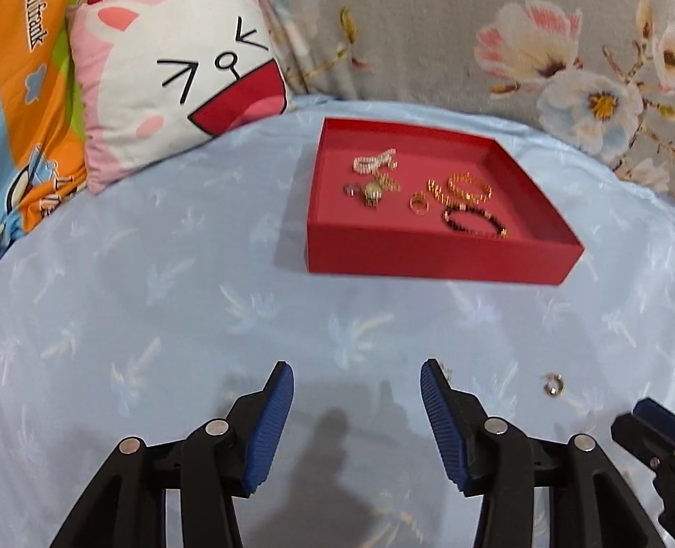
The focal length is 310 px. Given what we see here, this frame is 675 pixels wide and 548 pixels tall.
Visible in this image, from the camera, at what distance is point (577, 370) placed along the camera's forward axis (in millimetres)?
184

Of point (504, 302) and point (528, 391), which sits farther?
point (504, 302)

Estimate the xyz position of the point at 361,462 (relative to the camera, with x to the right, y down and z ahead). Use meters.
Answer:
(0.012, 0.101, 0.146)

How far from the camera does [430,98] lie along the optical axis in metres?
0.493

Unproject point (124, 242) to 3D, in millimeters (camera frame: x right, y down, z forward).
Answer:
(-212, -33, 259)

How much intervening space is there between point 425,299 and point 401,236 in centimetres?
5.3

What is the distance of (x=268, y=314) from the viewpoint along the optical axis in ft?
0.698

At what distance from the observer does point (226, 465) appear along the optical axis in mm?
65

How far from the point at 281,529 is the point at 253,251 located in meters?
0.206

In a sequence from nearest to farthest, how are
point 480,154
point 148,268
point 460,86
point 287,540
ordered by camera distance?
point 287,540, point 148,268, point 480,154, point 460,86

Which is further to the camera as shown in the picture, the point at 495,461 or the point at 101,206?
the point at 101,206

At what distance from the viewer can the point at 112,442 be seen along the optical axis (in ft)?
0.444

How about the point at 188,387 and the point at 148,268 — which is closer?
the point at 188,387

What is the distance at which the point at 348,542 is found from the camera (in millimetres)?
114

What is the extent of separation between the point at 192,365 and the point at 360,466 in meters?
0.119

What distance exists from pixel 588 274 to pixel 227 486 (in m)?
0.368

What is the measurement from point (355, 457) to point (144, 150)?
429 millimetres

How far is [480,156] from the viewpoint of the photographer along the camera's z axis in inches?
15.58

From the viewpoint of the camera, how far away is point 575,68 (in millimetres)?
325

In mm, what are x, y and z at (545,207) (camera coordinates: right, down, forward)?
(217, -73, 272)

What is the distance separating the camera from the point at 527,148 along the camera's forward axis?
0.418 m

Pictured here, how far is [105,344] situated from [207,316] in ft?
0.288

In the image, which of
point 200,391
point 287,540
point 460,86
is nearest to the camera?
point 287,540
